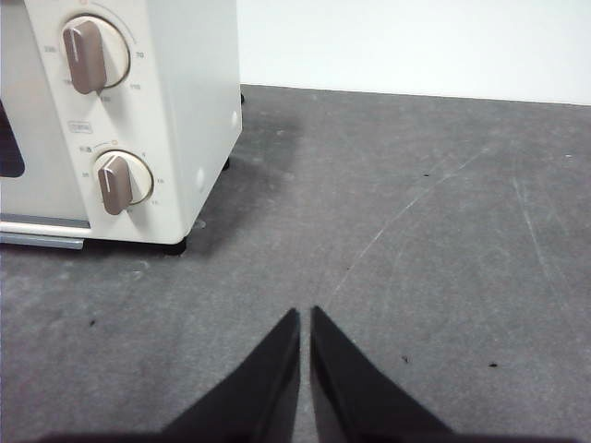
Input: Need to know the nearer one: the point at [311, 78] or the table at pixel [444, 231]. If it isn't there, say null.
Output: the table at pixel [444, 231]
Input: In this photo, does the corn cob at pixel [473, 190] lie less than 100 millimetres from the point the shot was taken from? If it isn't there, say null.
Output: null
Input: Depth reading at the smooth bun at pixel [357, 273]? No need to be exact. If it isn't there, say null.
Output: null
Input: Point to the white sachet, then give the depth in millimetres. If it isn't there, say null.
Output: null
